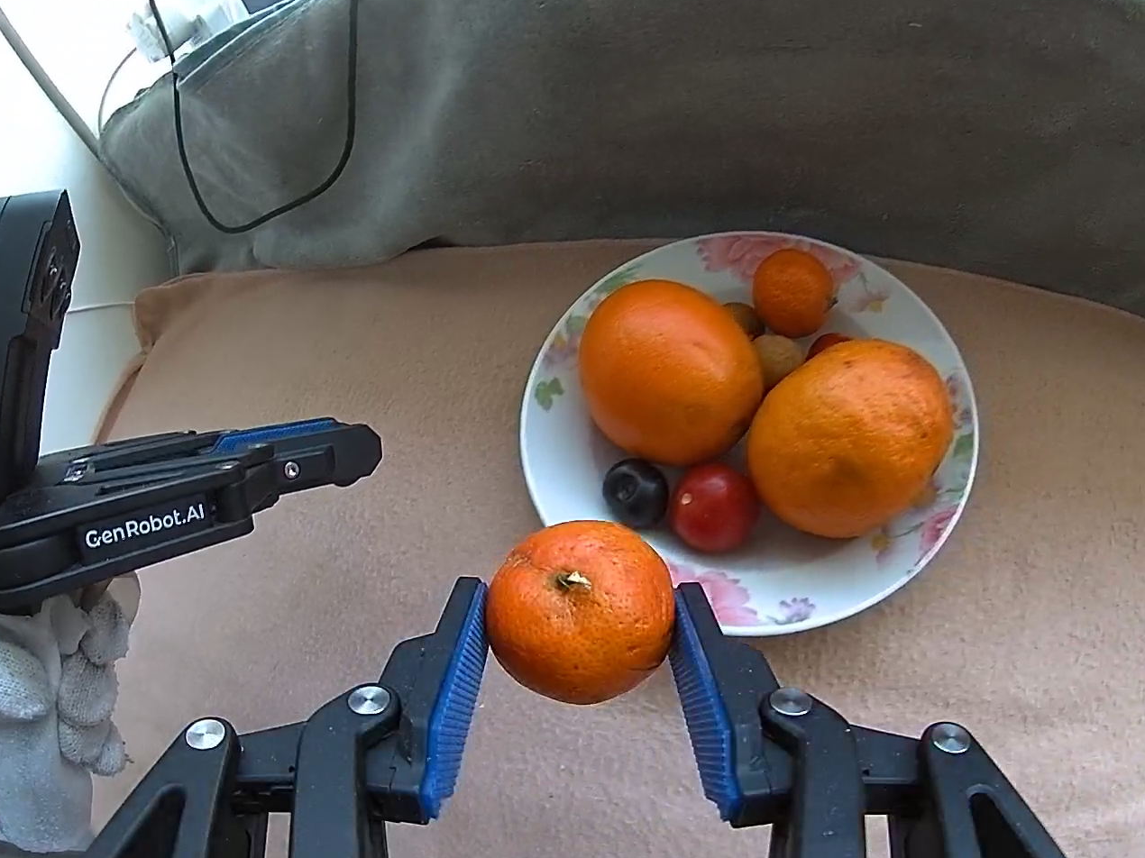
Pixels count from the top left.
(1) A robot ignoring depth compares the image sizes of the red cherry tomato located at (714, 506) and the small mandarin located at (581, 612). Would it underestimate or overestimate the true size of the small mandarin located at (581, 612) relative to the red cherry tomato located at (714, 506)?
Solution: overestimate
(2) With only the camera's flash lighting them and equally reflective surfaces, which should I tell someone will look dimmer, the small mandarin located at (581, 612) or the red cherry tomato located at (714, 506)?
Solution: the red cherry tomato
